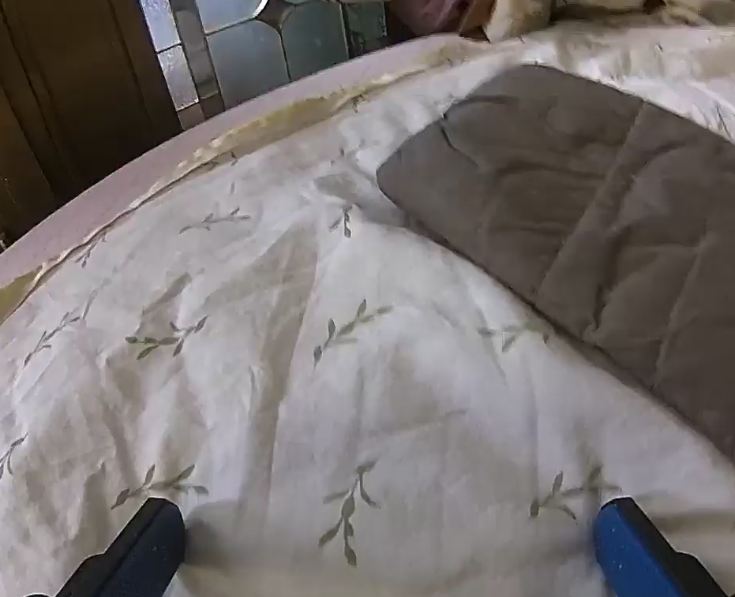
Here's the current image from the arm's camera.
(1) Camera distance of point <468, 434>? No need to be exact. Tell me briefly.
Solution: Estimated at 11 centimeters.
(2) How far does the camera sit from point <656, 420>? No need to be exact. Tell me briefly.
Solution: It's about 11 centimeters away.
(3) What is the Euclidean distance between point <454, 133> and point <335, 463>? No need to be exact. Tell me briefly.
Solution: Somewhere around 12 centimeters.
